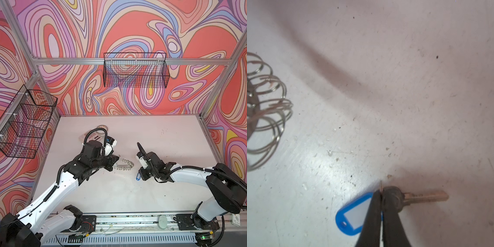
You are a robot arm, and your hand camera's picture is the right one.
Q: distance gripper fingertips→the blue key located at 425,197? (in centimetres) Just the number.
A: 4.0
